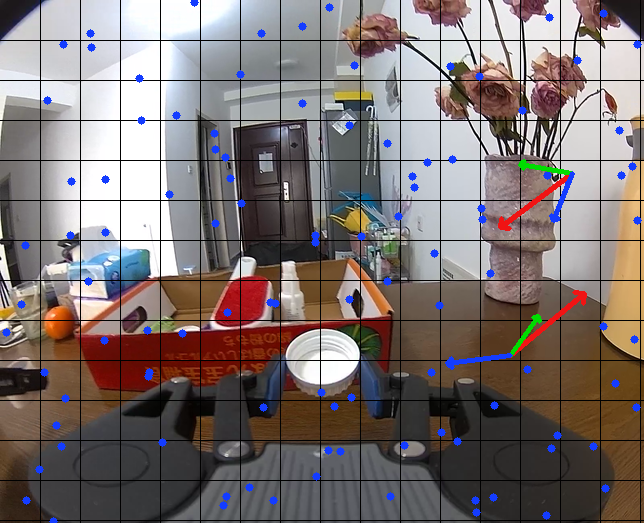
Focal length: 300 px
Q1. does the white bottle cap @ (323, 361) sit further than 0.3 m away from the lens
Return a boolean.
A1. false

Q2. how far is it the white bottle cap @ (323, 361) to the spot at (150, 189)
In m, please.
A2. Just about 2.90 m.

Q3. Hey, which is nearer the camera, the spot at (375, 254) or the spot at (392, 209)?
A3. The spot at (375, 254) is closer to the camera.

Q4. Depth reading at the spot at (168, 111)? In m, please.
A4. I'd estimate 2.21 m.

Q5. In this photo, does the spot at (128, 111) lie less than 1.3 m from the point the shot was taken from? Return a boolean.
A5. false

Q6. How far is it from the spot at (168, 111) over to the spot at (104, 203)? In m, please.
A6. Just about 1.12 m.

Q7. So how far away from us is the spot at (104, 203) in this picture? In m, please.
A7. 2.35 m.

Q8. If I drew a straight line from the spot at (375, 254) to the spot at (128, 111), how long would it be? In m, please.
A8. I'd say 2.73 m.

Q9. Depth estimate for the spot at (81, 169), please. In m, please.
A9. About 2.22 m from the camera.

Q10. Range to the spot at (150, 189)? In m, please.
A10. The camera is 2.35 m from the spot at (150, 189).

